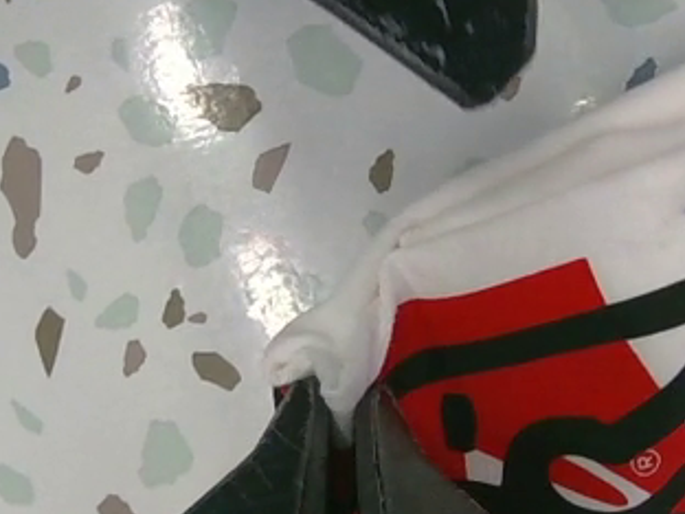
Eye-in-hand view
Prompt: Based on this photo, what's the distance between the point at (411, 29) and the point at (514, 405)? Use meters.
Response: Roughly 0.105m in a straight line.

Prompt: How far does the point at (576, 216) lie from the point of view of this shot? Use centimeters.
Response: The camera is 18.0cm from the point at (576, 216).

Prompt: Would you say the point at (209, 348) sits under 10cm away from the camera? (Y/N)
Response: N

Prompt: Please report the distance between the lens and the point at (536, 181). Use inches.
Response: Roughly 7.1in from the viewpoint.

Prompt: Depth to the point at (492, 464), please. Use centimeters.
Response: Somewhere near 19.2cm.

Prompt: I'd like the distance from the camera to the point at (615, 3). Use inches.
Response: The camera is 7.8in from the point at (615, 3).

